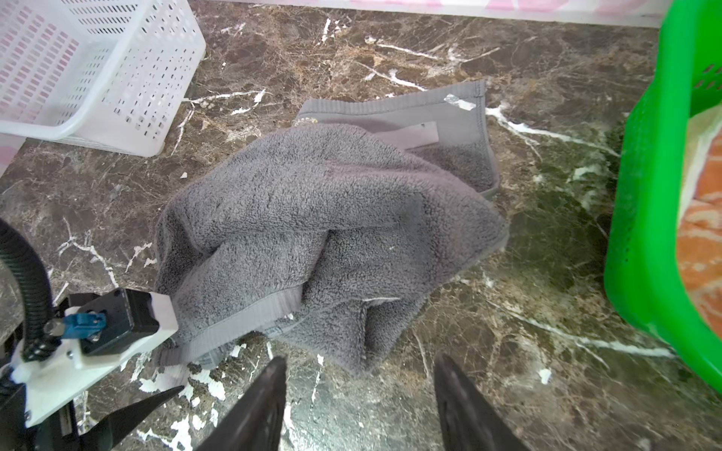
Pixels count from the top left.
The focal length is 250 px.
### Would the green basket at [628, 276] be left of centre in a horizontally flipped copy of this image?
yes

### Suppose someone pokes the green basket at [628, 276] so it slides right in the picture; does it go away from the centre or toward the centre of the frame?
away from the centre

